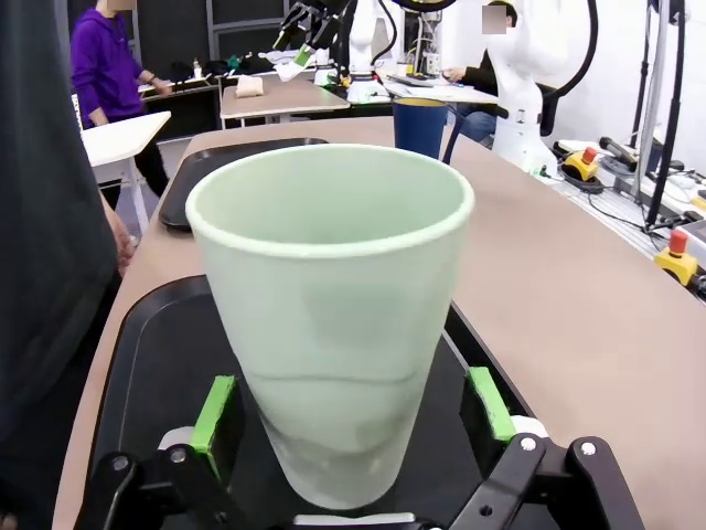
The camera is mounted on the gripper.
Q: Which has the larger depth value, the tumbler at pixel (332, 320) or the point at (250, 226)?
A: I think the point at (250, 226).
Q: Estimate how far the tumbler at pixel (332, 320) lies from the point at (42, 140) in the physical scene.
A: Looks like 0.356 m.
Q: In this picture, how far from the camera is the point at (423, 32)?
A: Around 3.856 m.
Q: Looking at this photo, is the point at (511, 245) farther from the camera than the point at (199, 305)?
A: yep
